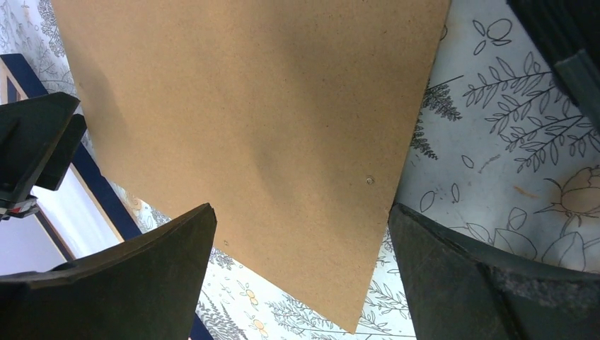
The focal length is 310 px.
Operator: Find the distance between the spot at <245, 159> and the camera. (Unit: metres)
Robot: 0.19 m
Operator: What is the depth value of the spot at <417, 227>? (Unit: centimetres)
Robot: 11 cm
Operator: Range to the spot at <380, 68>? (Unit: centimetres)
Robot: 13 cm
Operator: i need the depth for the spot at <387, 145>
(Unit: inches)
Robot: 5 in
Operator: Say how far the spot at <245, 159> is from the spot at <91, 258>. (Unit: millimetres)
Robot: 117 mm
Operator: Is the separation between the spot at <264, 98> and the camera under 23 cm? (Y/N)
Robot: Y
